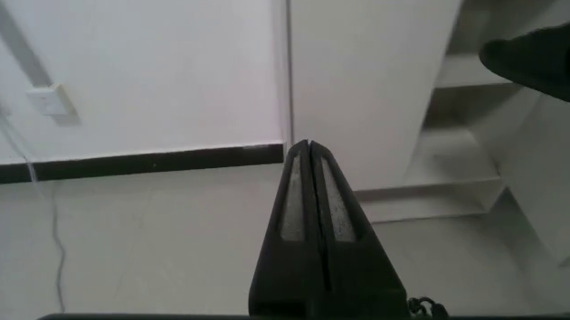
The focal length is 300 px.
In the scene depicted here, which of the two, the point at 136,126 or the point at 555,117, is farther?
the point at 136,126

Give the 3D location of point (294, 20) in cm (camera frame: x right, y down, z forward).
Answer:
(1.2, -17.0, 36.0)

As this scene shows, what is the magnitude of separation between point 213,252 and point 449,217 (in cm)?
53.7

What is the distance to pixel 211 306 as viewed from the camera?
530 millimetres

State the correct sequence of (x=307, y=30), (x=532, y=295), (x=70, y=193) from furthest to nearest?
(x=70, y=193), (x=532, y=295), (x=307, y=30)

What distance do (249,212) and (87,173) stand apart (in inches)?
17.24

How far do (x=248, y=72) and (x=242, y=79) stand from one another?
0.066 ft

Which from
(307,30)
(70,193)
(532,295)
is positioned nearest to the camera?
(307,30)

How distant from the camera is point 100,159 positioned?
2.386 feet

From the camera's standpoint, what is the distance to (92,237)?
0.643 meters

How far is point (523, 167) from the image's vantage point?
0.521 metres

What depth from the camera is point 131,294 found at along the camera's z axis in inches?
21.67

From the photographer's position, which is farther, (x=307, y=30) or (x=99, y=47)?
(x=99, y=47)

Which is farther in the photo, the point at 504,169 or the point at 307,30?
the point at 504,169

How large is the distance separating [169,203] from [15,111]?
388 millimetres

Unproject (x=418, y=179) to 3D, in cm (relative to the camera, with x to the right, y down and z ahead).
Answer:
(26.3, 3.9, 57.8)

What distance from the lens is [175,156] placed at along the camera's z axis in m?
0.739

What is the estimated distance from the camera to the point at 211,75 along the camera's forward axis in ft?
2.081

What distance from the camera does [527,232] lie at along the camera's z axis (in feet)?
2.097

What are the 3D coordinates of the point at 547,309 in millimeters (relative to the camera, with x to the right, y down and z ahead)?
(482, 275, 529)

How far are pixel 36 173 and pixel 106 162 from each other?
185 millimetres

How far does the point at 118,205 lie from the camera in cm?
70.1

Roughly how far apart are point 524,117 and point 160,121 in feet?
2.402
